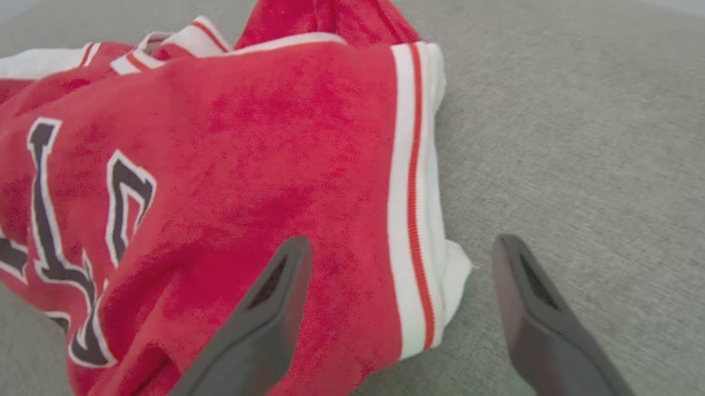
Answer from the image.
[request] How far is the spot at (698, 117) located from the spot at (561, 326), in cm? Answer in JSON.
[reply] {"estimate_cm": 18.8}
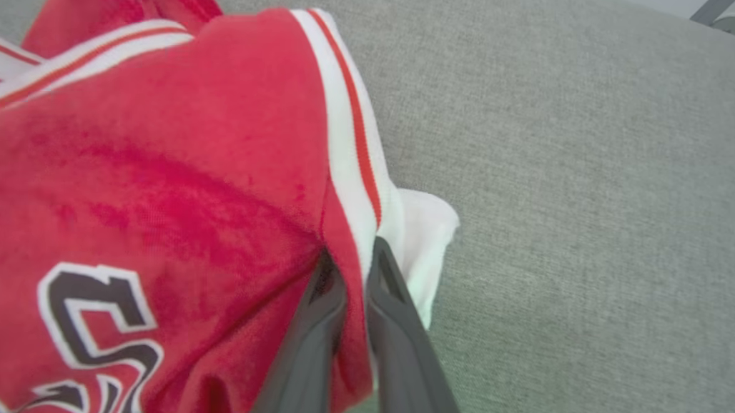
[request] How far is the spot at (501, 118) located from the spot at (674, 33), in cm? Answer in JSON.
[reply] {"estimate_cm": 16.2}
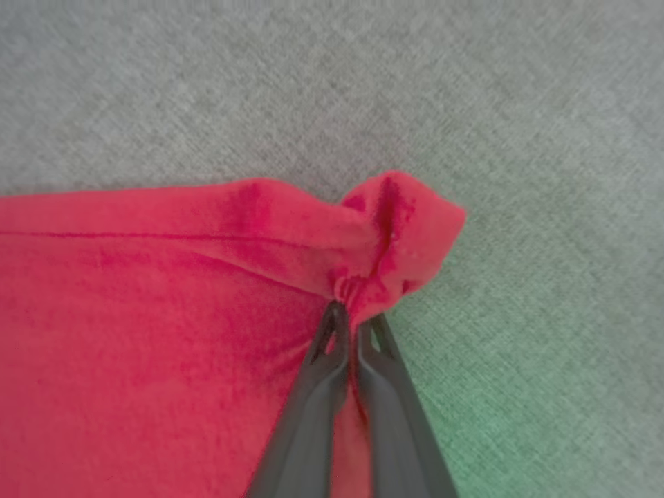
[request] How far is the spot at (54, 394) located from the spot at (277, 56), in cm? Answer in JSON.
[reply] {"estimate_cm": 11.5}
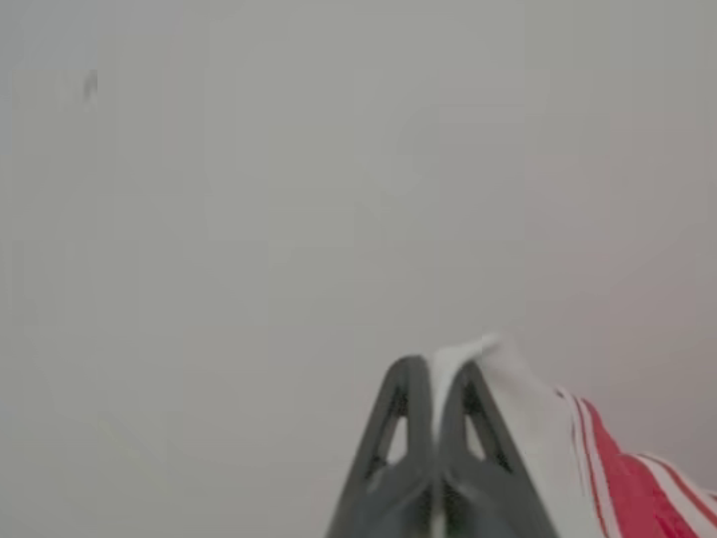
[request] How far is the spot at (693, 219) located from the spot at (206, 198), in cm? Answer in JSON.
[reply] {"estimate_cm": 20.7}
